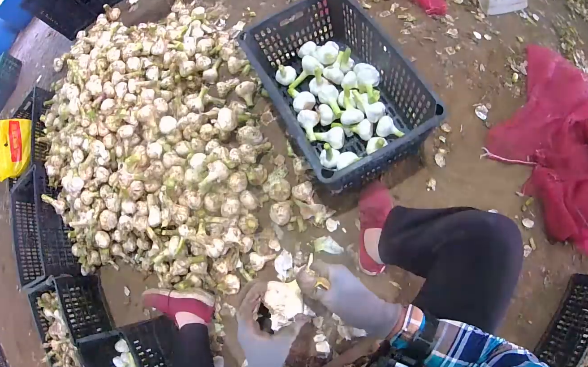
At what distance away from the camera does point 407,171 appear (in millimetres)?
713

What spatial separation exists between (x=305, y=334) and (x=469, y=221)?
548mm

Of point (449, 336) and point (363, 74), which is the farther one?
point (363, 74)

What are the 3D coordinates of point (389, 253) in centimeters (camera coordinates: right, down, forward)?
(19.9, 14.5, 53.9)

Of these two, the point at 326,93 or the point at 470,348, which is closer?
the point at 470,348

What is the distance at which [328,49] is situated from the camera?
0.70m

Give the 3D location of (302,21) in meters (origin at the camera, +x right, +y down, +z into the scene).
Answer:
(0.023, -0.438, 0.652)

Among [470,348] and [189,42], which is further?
[189,42]

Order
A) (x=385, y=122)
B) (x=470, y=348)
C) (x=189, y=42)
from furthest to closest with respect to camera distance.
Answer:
(x=189, y=42) > (x=385, y=122) > (x=470, y=348)

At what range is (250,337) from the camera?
329 millimetres

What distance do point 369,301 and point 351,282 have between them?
1.44 inches

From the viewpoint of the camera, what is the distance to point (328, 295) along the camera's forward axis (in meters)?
0.34

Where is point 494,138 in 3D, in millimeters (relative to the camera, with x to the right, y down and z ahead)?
(620, -150, 681)

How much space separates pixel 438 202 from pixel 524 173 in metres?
0.34

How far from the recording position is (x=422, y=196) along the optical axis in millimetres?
694

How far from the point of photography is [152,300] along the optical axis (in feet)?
2.54

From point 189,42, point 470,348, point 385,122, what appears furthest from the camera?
point 189,42

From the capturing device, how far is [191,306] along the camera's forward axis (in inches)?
26.34

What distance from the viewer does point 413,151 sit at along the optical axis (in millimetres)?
704

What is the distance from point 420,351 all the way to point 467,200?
1.740ft

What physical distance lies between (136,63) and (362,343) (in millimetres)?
1064

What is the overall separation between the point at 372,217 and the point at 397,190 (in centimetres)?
13.4

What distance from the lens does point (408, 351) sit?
295 mm
